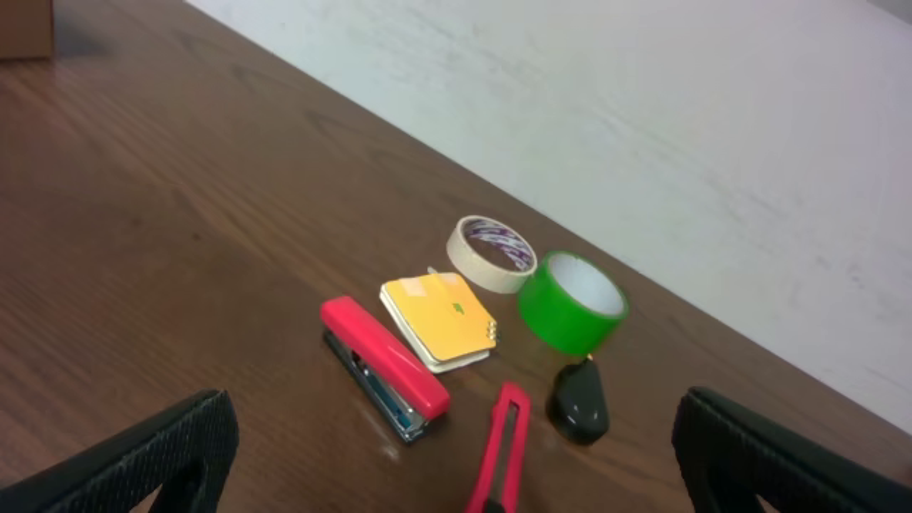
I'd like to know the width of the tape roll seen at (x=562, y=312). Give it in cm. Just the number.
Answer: 8.0
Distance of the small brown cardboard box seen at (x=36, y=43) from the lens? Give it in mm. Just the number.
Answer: 402
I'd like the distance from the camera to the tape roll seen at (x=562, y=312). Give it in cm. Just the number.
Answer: 39.1
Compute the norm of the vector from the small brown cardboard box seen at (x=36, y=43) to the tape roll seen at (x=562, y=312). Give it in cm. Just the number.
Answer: 51.4
